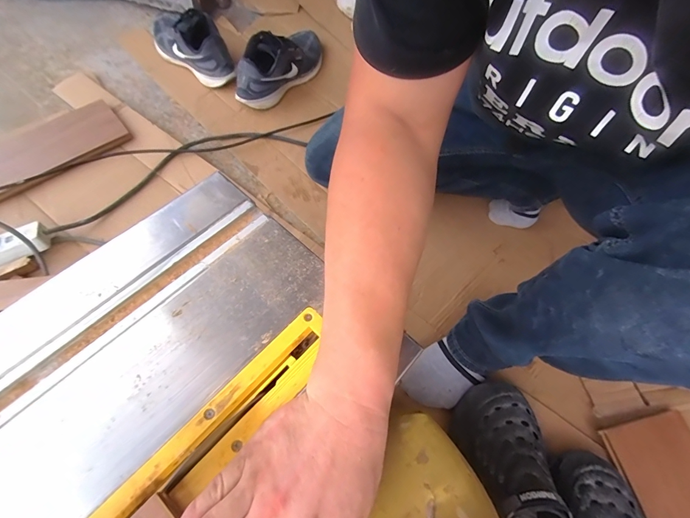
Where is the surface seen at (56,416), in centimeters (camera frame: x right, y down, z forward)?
(-22.7, 12.4, 27.3)

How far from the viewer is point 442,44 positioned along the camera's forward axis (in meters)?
0.237

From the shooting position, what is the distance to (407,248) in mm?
277

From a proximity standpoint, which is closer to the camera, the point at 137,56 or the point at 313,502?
the point at 313,502

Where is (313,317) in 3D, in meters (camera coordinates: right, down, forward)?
(-0.030, 0.055, 0.326)

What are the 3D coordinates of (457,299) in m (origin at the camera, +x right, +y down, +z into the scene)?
(0.211, 0.075, 0.648)

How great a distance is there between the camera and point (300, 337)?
1.043ft

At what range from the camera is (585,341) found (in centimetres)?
27.6

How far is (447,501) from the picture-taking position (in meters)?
0.291

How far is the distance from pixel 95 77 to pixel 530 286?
1084 millimetres

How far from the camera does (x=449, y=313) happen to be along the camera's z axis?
2.088 ft

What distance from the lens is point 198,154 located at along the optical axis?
2.501ft

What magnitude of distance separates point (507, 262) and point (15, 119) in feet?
3.799

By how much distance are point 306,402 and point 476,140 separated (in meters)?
0.441

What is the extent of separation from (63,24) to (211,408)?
1.384 metres

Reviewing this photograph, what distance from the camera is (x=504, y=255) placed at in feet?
2.286

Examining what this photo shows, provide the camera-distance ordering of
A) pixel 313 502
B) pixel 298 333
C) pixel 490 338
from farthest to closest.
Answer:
pixel 490 338, pixel 298 333, pixel 313 502

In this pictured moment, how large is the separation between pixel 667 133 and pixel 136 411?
0.408 metres

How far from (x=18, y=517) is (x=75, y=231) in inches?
21.58

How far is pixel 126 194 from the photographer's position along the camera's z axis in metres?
0.700

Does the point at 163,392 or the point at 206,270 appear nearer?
the point at 163,392

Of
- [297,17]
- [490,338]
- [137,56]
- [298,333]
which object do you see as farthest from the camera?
[297,17]

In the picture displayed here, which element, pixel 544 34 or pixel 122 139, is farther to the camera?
pixel 122 139
